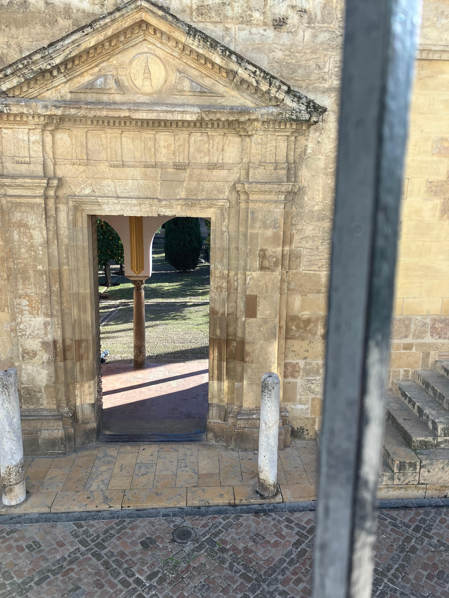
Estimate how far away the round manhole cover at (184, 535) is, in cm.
520.7
